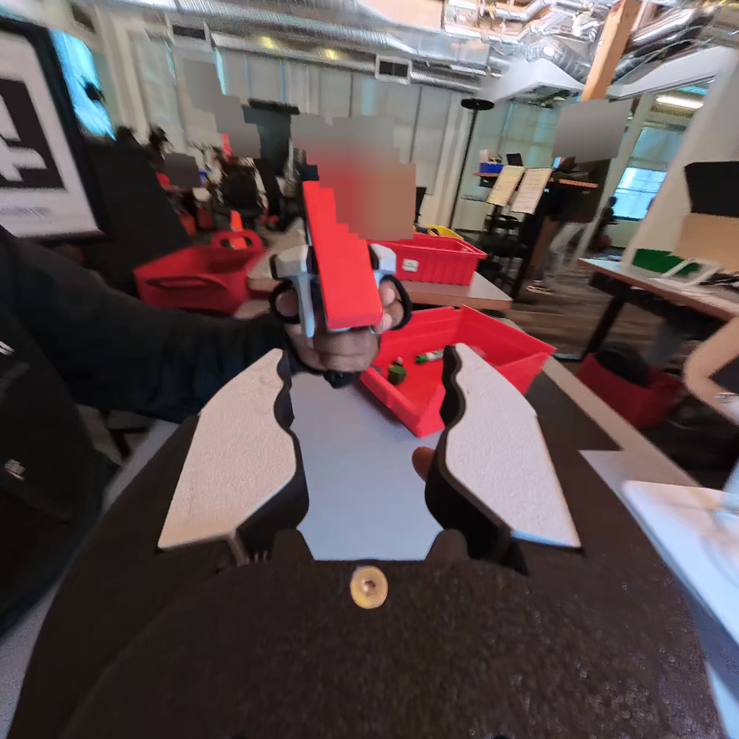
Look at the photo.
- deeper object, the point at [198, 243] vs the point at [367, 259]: The point at [198, 243].
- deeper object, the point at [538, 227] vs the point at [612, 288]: The point at [538, 227].
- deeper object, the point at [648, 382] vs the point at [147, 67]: The point at [147, 67].
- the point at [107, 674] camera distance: 0.04 m.
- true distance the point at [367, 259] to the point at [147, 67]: 7.62 m.
